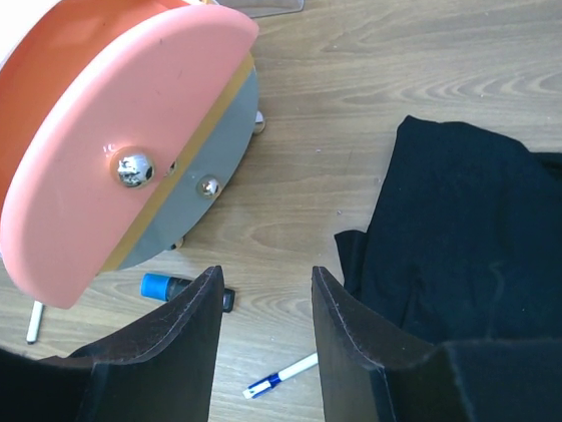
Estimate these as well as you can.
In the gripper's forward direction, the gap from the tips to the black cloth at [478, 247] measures 4.4 inches.
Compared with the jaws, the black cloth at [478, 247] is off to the right.
